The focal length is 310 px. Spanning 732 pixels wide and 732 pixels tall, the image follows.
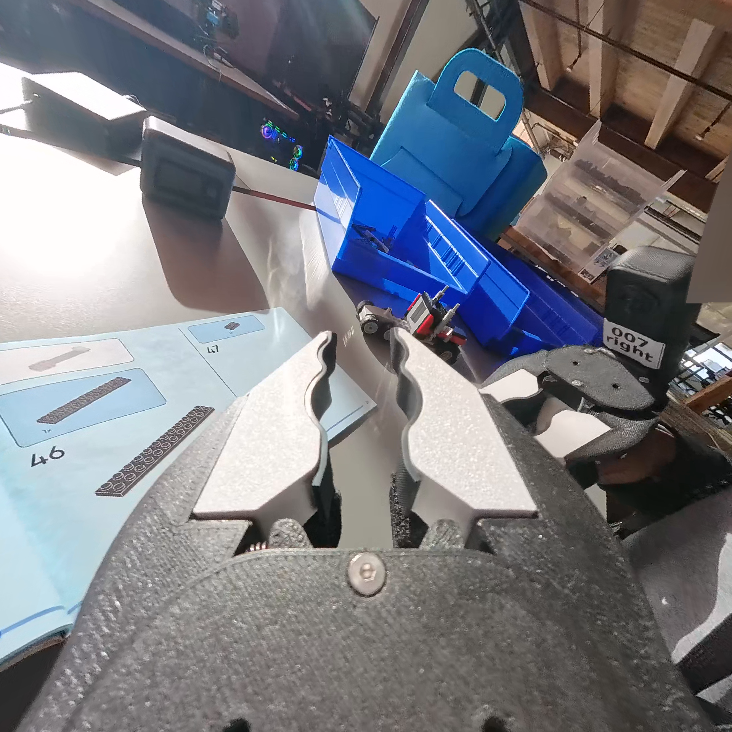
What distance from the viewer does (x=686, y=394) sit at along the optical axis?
192.19 inches

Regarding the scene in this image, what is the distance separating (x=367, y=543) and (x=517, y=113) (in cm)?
70.0

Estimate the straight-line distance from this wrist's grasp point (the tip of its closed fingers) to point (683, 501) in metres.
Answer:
0.29

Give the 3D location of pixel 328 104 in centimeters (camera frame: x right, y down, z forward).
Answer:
(-38.7, -272.5, 319.8)

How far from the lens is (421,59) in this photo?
4473 millimetres

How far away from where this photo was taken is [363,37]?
364.8 cm

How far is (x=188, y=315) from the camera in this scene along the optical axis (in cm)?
22.0

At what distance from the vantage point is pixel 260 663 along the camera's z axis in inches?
1.63

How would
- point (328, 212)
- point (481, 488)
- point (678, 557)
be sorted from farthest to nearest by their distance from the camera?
point (328, 212)
point (678, 557)
point (481, 488)

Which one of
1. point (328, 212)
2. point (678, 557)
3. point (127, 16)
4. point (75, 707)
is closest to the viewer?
point (75, 707)

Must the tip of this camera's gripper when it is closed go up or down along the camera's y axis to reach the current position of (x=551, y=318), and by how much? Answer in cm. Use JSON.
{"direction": "up", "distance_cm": 7.6}

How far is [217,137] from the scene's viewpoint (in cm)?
257.8

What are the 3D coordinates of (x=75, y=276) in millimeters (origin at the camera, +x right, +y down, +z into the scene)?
(-184, -57, 194)

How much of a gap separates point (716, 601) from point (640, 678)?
0.23 metres

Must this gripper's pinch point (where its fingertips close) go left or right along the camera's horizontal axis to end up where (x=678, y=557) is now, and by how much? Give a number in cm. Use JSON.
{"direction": "right", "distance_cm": 21.5}

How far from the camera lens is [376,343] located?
0.33 metres

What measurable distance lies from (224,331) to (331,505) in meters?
0.14

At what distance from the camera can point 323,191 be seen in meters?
0.51

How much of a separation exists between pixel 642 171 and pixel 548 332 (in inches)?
56.30

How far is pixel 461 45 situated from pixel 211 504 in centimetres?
707.7

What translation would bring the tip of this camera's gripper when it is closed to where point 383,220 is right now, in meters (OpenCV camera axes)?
(0.035, -0.281, 0.473)

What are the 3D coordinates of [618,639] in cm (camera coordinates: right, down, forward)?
(3.8, 4.1, 4.6)

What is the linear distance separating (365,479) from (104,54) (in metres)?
2.21

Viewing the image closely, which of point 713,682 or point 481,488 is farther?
point 713,682

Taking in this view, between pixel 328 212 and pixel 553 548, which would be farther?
pixel 328 212

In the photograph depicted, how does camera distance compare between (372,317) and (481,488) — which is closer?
(481,488)

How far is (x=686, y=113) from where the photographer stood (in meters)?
4.72
